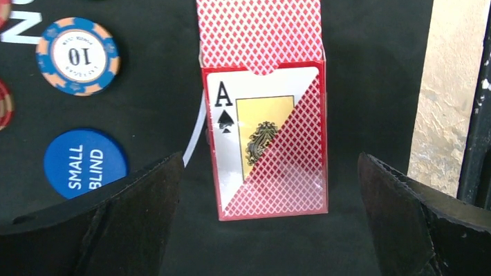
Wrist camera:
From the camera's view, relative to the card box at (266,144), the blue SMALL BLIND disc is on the left.
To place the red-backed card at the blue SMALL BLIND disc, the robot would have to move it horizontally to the left in the image.
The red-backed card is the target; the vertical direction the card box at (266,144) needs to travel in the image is up.
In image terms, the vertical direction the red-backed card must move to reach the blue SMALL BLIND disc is down.
